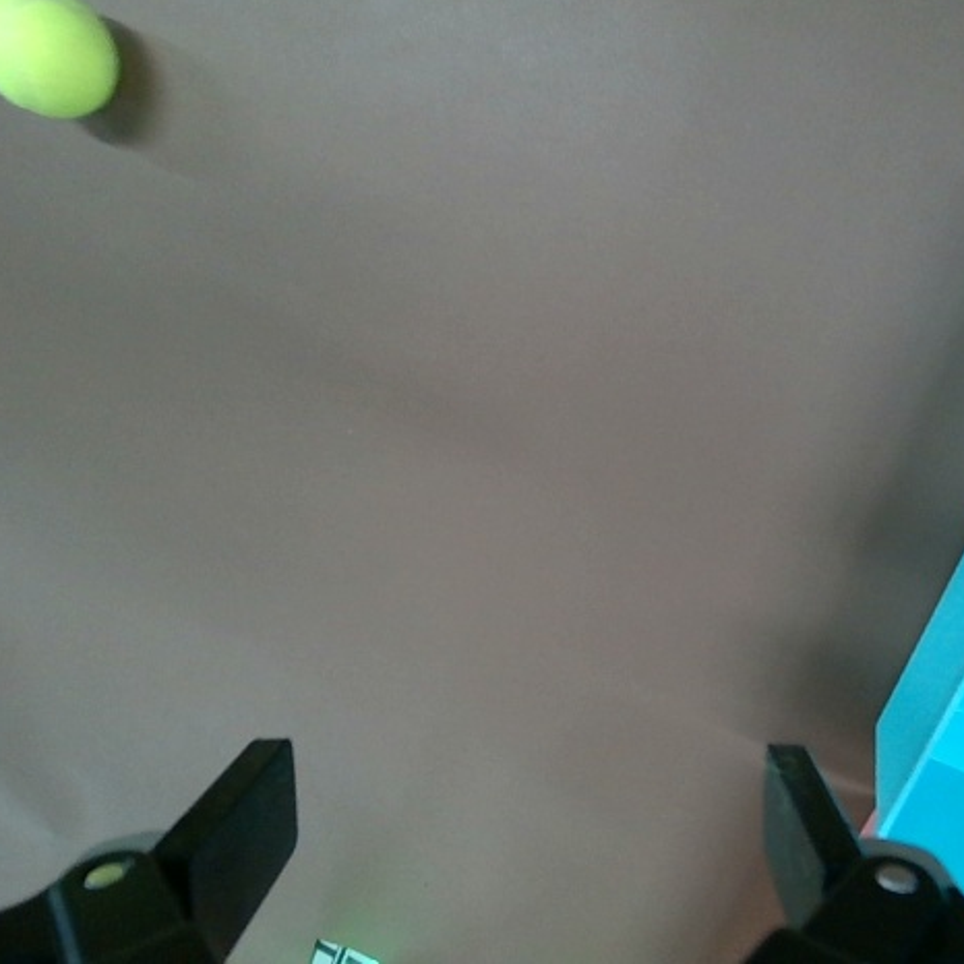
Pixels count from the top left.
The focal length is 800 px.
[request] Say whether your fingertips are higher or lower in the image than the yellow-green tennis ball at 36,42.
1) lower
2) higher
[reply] 1
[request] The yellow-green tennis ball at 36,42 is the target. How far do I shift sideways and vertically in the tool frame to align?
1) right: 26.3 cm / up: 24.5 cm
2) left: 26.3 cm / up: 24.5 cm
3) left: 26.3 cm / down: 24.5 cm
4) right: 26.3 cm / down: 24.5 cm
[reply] 2
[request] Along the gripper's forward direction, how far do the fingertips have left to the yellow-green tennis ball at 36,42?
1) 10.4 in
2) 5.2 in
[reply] 1
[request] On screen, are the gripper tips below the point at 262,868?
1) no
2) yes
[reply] 1
